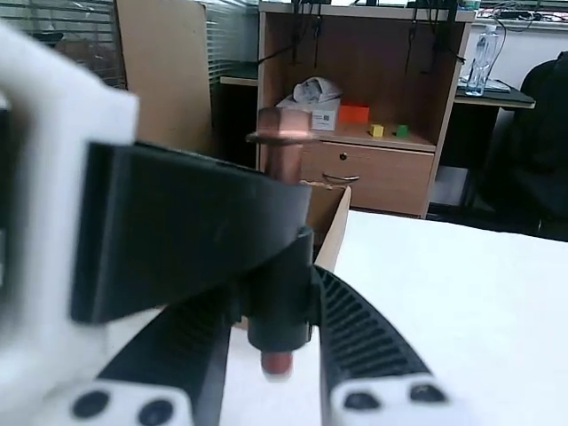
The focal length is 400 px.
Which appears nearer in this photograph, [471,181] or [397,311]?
[397,311]

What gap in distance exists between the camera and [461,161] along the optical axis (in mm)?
2065

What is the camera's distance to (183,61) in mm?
1411

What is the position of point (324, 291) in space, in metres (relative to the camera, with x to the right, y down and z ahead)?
(0.009, 0.023, 0.118)

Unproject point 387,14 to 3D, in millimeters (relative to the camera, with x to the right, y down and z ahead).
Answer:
(253, -529, 1069)

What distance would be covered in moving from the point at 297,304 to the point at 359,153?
44.51 inches

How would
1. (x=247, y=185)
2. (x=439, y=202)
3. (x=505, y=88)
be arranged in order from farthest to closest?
(x=439, y=202), (x=505, y=88), (x=247, y=185)

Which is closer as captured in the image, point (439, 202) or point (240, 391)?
point (240, 391)

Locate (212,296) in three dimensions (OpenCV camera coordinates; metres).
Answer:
(-0.022, 0.023, 0.110)

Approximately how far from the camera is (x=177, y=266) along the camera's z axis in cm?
6.7

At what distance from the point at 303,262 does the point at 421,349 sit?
0.187 m

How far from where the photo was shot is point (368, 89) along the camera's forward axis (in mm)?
1429

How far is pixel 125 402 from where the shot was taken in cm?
7.0

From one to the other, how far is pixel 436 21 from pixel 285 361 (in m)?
1.123

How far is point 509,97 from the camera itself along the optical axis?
152.0 cm

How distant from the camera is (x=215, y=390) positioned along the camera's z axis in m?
0.091

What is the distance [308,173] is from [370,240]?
88.3 cm

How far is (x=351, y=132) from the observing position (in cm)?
127.3

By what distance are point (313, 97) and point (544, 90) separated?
3.749 feet

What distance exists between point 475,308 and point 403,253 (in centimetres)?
8.7

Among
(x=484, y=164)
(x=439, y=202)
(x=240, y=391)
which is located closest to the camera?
(x=240, y=391)

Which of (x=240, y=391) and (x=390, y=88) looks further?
(x=390, y=88)

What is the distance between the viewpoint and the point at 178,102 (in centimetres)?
141.4
